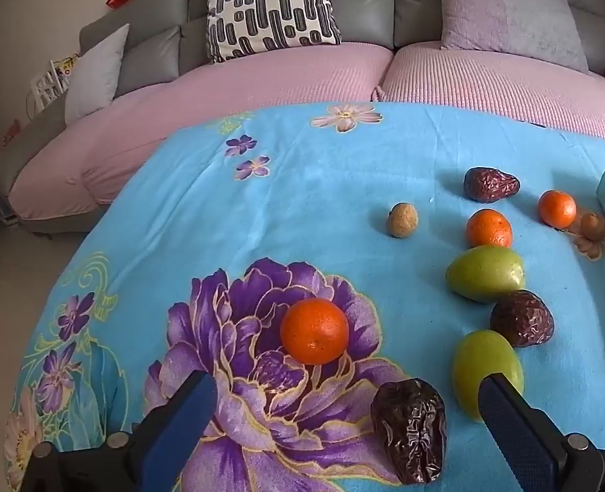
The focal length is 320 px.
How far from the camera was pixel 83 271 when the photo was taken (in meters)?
0.276

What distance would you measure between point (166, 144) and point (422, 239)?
0.400 meters

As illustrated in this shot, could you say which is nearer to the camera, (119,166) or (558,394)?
(558,394)

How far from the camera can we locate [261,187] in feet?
1.004

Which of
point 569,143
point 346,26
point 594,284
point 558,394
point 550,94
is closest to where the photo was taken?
point 558,394

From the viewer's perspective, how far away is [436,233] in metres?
0.226

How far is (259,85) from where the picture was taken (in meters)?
0.559

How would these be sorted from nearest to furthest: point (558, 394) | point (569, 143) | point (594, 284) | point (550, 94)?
point (558, 394) → point (594, 284) → point (569, 143) → point (550, 94)

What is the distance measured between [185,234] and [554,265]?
31.5 cm

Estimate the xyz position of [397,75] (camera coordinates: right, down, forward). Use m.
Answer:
(0.173, -0.341, 0.533)

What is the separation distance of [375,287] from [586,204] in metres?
0.239

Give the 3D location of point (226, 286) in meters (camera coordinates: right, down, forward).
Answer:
(-0.057, 0.029, 0.228)

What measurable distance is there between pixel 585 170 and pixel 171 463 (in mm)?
424

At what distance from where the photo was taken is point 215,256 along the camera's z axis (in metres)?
0.252

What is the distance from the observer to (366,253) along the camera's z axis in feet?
0.740

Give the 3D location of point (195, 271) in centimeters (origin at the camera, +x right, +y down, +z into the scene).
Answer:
(-8.7, 1.9, 24.4)

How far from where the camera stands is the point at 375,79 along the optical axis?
586 mm

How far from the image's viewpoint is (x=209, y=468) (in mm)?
142

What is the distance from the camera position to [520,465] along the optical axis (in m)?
0.058

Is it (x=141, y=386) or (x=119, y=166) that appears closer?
(x=141, y=386)

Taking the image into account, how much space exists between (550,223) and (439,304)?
0.444 ft

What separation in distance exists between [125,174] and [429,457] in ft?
2.548

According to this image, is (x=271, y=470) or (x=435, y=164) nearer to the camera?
(x=271, y=470)
